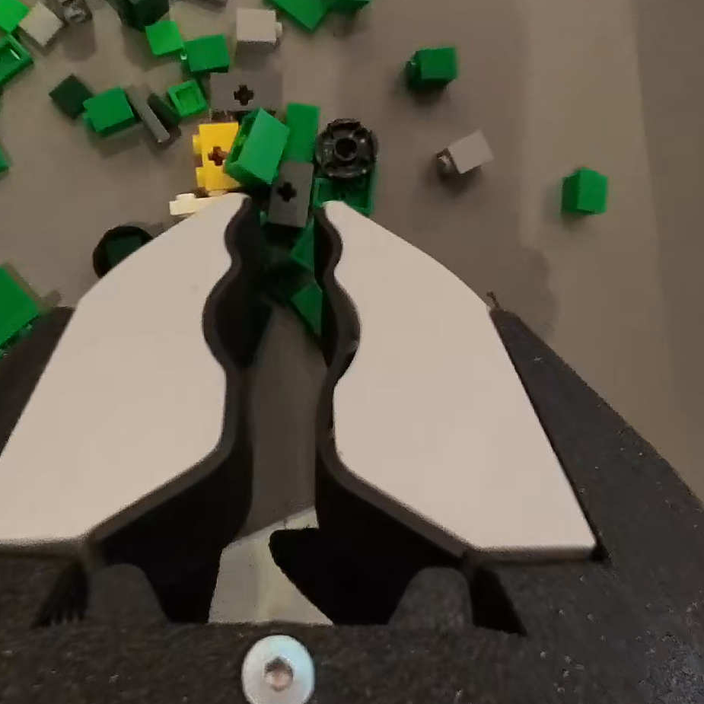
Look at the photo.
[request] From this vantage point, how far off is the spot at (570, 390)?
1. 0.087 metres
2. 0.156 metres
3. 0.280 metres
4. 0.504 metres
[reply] 1
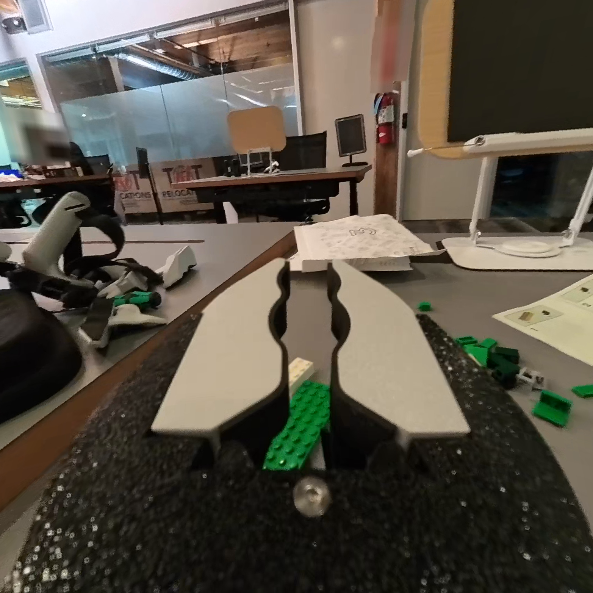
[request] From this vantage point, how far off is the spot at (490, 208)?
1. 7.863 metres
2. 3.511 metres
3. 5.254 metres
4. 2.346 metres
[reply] 2
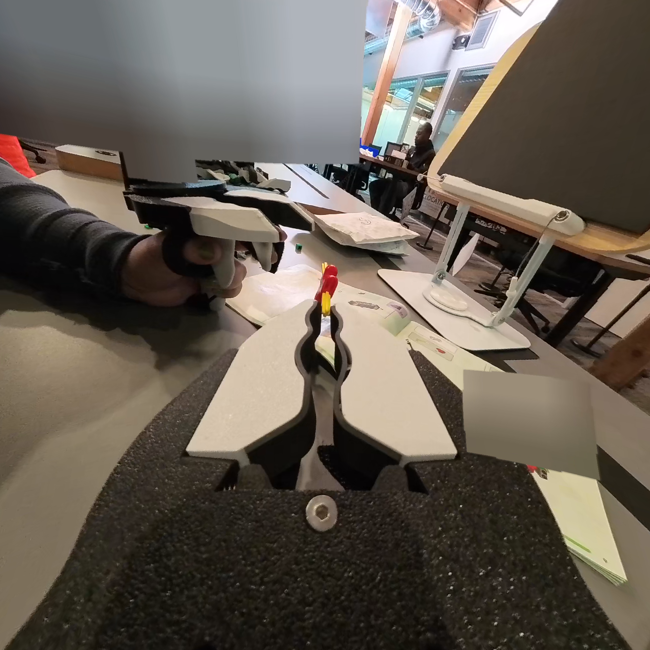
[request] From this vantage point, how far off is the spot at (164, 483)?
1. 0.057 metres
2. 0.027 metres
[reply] 1
